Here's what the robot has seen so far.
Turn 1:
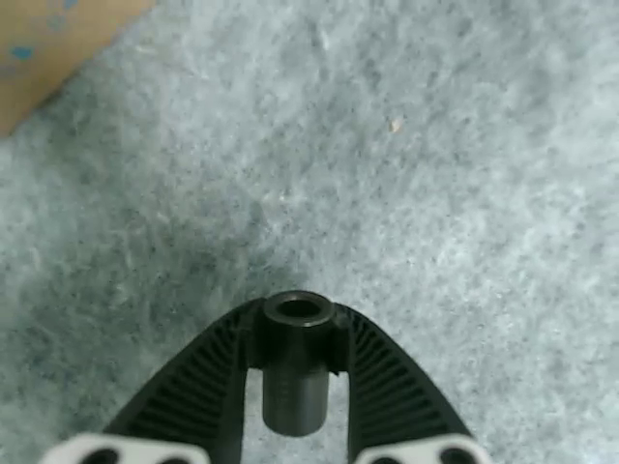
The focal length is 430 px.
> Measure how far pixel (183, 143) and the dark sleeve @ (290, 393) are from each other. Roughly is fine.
91 mm
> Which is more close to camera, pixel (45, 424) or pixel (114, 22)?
pixel (114, 22)
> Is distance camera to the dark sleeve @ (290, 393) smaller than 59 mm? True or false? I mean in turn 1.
false
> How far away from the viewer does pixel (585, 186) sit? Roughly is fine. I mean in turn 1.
133 mm
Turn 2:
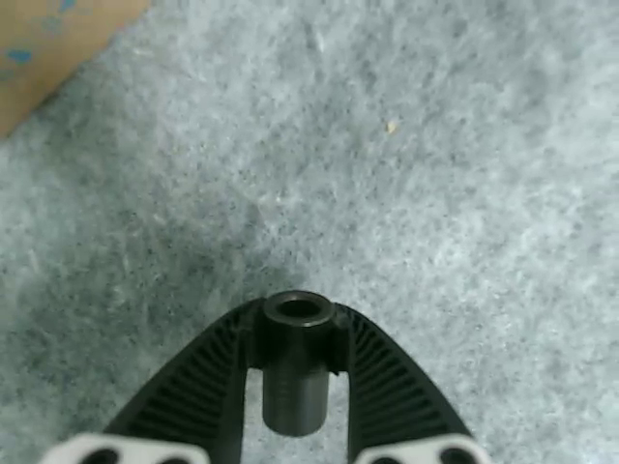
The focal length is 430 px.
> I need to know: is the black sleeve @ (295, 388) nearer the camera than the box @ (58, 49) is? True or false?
true
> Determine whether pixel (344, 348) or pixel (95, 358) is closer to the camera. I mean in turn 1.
pixel (344, 348)
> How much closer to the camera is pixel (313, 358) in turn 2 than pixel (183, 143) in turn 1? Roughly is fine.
39 mm
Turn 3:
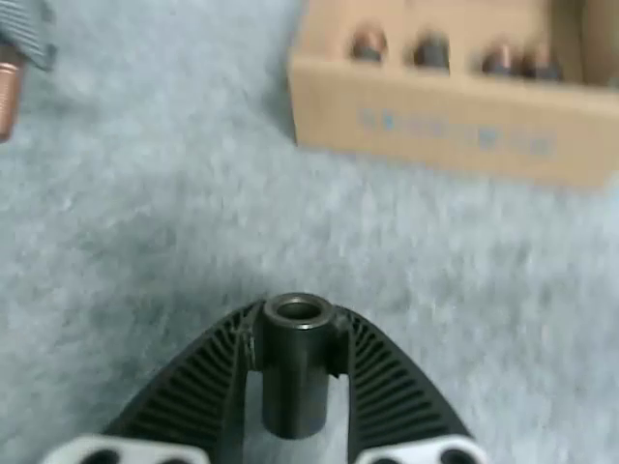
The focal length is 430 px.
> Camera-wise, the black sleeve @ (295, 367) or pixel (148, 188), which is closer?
the black sleeve @ (295, 367)
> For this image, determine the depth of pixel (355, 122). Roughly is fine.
210 mm
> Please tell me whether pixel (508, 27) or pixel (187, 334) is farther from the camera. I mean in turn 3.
pixel (508, 27)
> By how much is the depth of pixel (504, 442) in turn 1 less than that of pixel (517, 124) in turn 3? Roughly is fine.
30 mm
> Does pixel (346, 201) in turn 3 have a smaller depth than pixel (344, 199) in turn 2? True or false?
false
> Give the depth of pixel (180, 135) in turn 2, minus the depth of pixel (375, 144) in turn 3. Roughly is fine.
-68 mm
